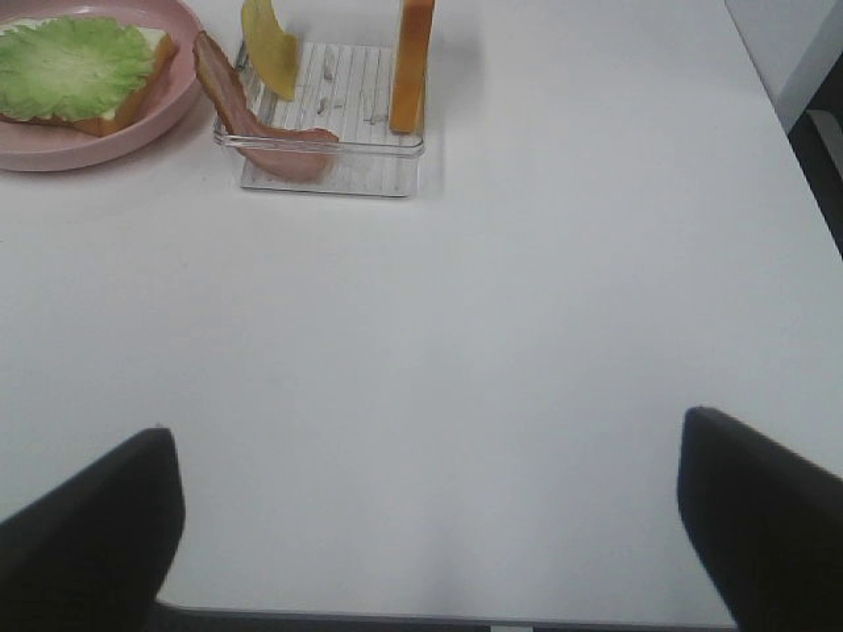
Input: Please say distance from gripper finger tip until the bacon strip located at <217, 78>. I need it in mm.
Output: Distance from the claw tips to the bacon strip located at <217, 78> is estimated at 356 millimetres.
